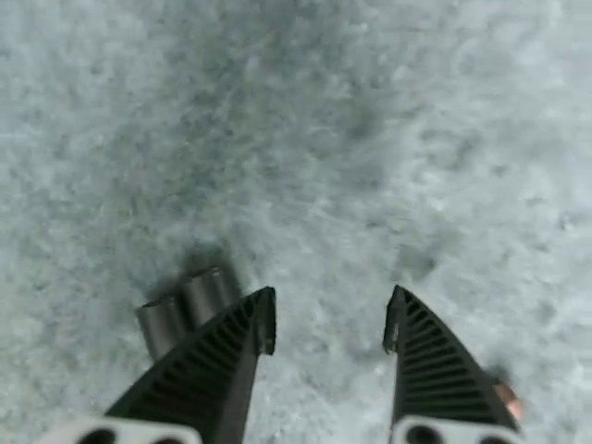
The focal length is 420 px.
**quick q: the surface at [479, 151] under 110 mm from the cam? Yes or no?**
no

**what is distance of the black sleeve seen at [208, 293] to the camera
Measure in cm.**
The camera is 15.2 cm from the black sleeve seen at [208, 293].

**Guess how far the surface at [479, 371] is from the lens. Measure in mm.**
It's roughly 90 mm from the lens.

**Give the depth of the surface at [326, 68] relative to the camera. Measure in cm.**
Approximately 16.6 cm.

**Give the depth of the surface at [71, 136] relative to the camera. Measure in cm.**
Roughly 15.4 cm.

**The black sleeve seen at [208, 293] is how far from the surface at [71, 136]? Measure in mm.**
Looks like 77 mm.

